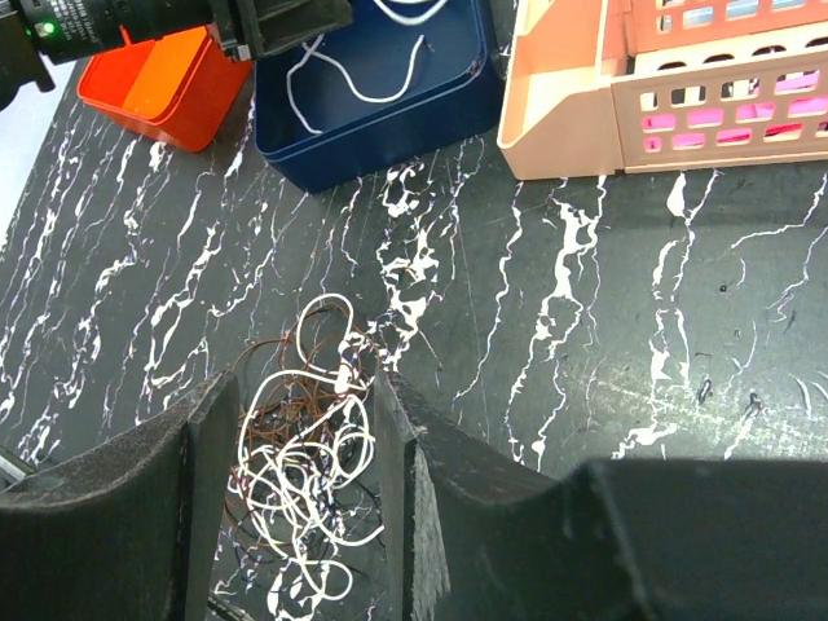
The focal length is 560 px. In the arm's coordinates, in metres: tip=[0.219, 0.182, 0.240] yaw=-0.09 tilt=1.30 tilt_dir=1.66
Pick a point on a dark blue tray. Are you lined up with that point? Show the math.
Dark blue tray: pixel (374, 135)
Going straight down, the gripper lands at: (523, 462)
Gap right in the picture ≈ -0.063 m
Gap up in the picture ≈ 0.229 m
Picture right, in the arm's axes = (cos(yaw), sin(yaw)) = (cos(-0.09), sin(-0.09)) = (0.996, -0.090)
Picture up, in the arm's axes = (-sin(yaw), cos(yaw)) = (0.090, 0.996)
Move = gap right · picture right + gap up · picture up = -0.063 · (0.996, -0.090) + 0.229 · (0.090, 0.996) = (-0.042, 0.234) m
Target = tip + move = (0.219, 0.182) + (-0.042, 0.234) = (0.177, 0.416) m
Distance to move = √((-0.042)² + 0.234²) = 0.238 m
Lined up (within 0.02 m)? 0.238 ≥ 0.02, so no
